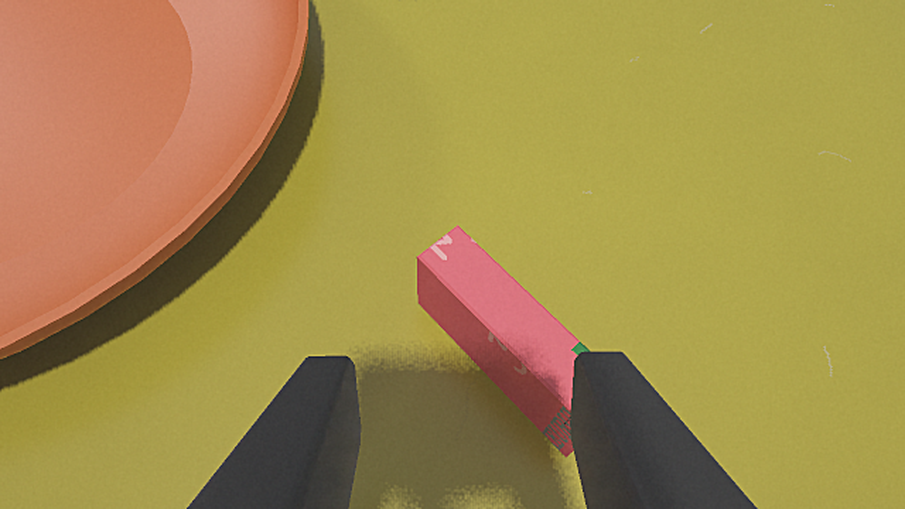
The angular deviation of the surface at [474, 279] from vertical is 90°.
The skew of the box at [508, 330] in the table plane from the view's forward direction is 47°.
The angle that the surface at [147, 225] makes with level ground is 23°.
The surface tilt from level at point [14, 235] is 0°.
